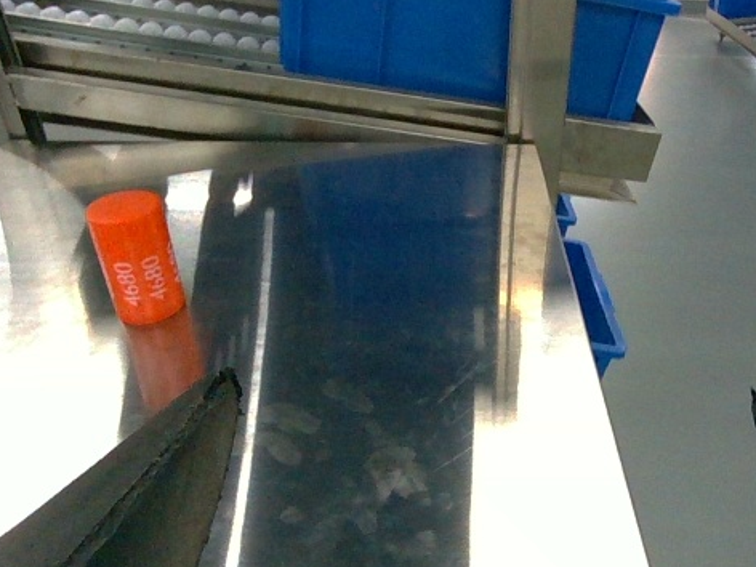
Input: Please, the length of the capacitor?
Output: About 9.3 cm
